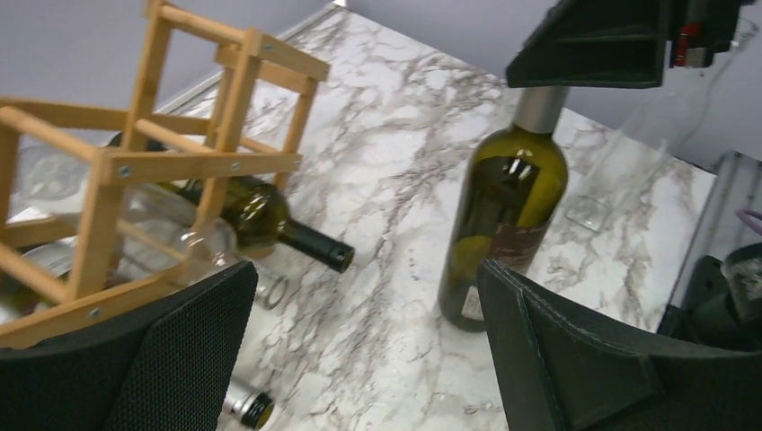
From the middle of the image, which direction, right or left, should a sideways sweep go so that it reaches the border having never met the wine bottle at (x=517, y=175)?
Left.

To bring the wine bottle at (x=517, y=175) within the gripper's grasp, should the gripper travel toward the camera image's right side?
Yes.

